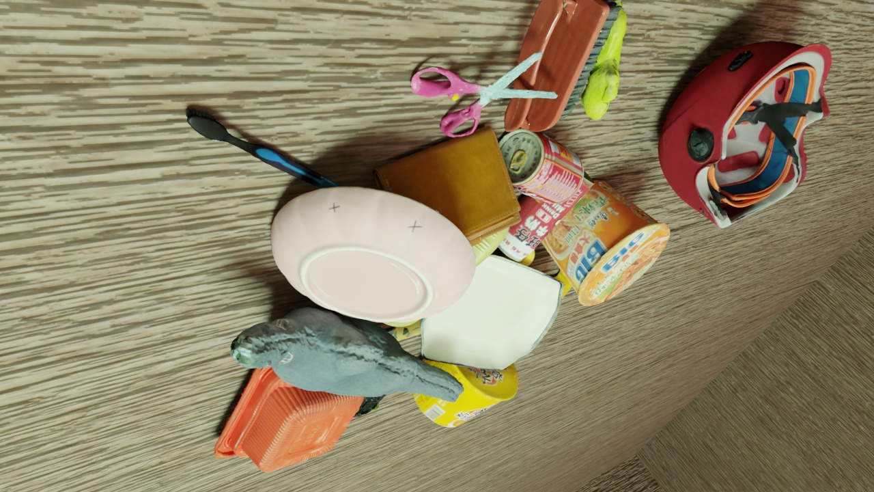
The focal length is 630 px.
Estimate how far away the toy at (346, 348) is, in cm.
67.5
